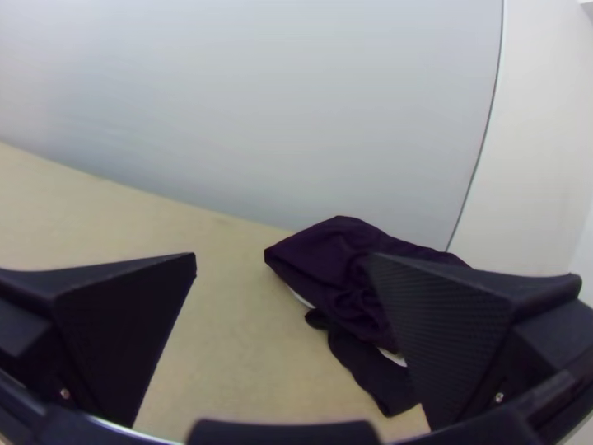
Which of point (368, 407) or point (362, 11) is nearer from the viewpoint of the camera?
point (368, 407)

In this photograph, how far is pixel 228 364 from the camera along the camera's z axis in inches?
8.78

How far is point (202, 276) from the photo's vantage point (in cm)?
33.5

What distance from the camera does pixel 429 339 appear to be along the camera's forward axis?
0.069 meters

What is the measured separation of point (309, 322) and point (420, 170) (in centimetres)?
49.7

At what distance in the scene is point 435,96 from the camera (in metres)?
0.577

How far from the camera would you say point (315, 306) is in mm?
319

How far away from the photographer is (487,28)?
0.512 meters

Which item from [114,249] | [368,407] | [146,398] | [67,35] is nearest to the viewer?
[146,398]

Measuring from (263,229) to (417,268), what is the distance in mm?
472

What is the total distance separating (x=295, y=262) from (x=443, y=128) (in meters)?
0.529

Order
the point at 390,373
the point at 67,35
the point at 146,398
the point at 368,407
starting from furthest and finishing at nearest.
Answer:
1. the point at 67,35
2. the point at 390,373
3. the point at 368,407
4. the point at 146,398

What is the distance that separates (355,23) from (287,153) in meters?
0.338

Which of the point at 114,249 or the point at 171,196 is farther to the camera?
the point at 171,196

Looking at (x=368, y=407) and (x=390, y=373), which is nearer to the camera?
(x=368, y=407)

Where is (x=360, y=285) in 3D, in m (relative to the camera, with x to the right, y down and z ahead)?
(0.071, 0.071, 0.304)

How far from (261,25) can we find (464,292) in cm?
61.6

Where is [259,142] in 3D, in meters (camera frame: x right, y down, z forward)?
(-0.077, -0.167, 0.578)

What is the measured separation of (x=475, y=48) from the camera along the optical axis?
53.4 cm

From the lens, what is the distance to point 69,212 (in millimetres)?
337

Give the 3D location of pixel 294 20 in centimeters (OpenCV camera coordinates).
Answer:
(-0.1, -42.5, 48.8)

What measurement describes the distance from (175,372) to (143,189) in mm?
501

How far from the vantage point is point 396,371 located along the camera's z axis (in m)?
0.253
